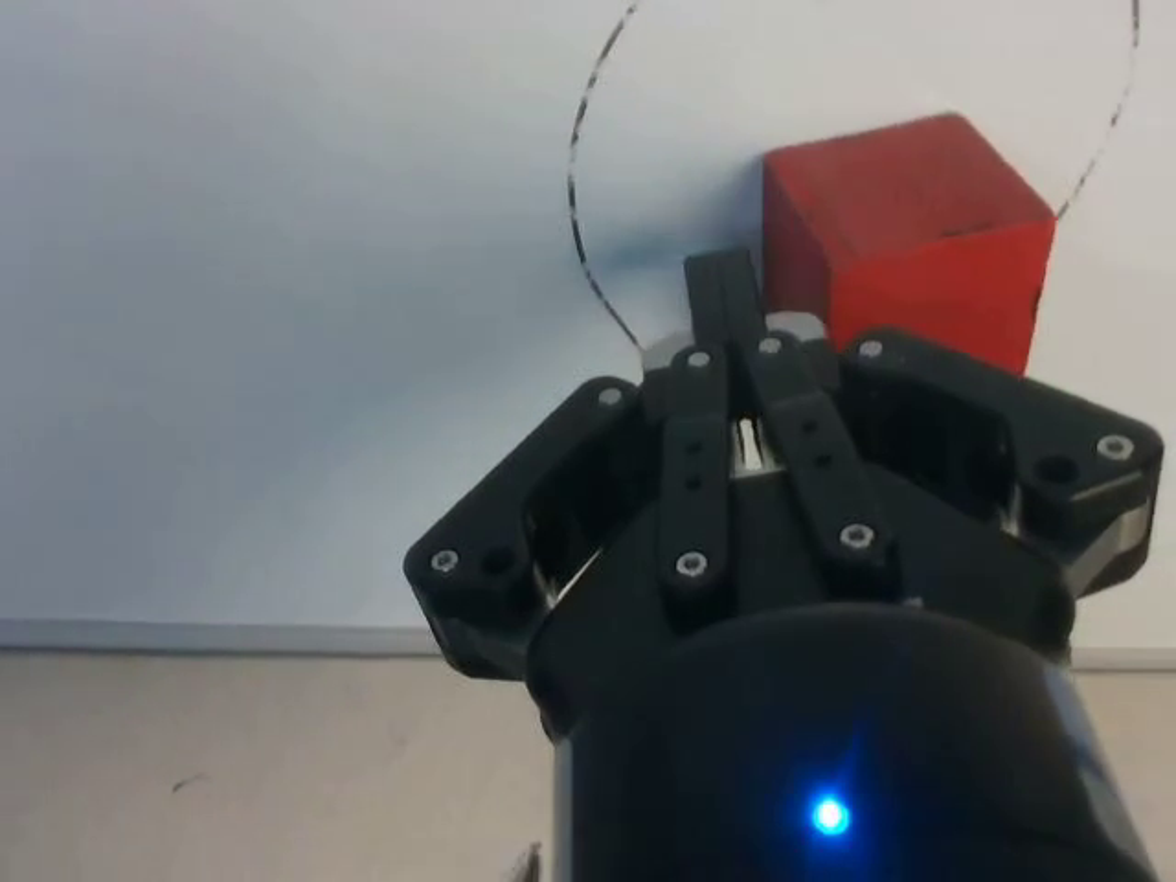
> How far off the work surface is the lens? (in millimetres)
The camera is at 240 millimetres.
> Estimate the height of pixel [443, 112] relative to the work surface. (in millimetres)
Its height is 0 millimetres.
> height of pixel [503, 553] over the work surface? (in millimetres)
Its height is 133 millimetres.
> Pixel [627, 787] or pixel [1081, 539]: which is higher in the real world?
It's pixel [627, 787].
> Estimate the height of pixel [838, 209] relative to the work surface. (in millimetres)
Its height is 32 millimetres.
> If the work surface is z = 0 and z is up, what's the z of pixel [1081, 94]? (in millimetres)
It's 0 millimetres up.
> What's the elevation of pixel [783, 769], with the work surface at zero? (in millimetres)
Its height is 188 millimetres.
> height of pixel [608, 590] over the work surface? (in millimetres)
It's 148 millimetres up.
